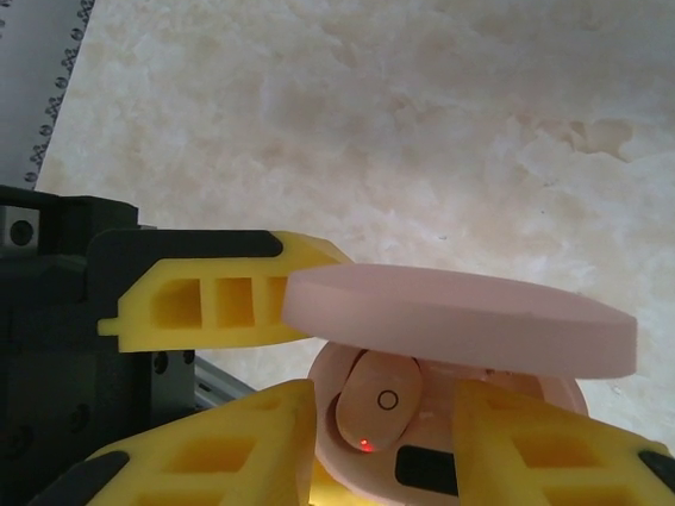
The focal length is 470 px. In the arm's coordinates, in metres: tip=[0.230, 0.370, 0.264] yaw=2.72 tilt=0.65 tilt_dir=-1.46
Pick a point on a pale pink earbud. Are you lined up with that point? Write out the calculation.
Pale pink earbud: at (379, 401)
Going straight down, the gripper lands at: (385, 401)
Gap right in the image ≈ -0.001 m
Gap up in the image ≈ 0.000 m
Image right, in the arm's axes = (cos(yaw), sin(yaw)) = (cos(2.72), sin(2.72)) = (-0.912, 0.409)
Image up, in the arm's axes = (-sin(yaw), cos(yaw)) = (-0.409, -0.912)
Move = gap right × image right + gap up × image up = -0.001 × (-0.912, 0.409) + 0.000 × (-0.409, -0.912) = (0.001, 0.000) m
New position = tip + move = (0.230, 0.370) + (0.001, 0.000) = (0.231, 0.370) m
Length of the move = √(0.001² + 0.000²) = 0.001 m
Lined up (within 0.02 m)? 0.001 < 0.02, so yes
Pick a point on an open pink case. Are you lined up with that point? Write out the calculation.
Open pink case: at (476, 328)
Going straight down, the gripper lands at: (385, 401)
Gap right in the image ≈ 0.023 m
Gap up in the image ≈ 0.018 m
Image right, in the arm's axes = (cos(yaw), sin(yaw)) = (cos(2.72), sin(2.72)) = (-0.912, 0.409)
Image up, in the arm's axes = (-sin(yaw), cos(yaw)) = (-0.409, -0.912)
Move = gap right × image right + gap up × image up = 0.023 × (-0.912, 0.409) + 0.018 × (-0.409, -0.912) = (-0.028, -0.007) m
New position = tip + move = (0.230, 0.370) + (-0.028, -0.007) = (0.202, 0.363) m
Length of the move = √((-0.028)² + (-0.007)²) = 0.029 m
Lined up (within 0.02 m)? 0.029 ≥ 0.02, so no
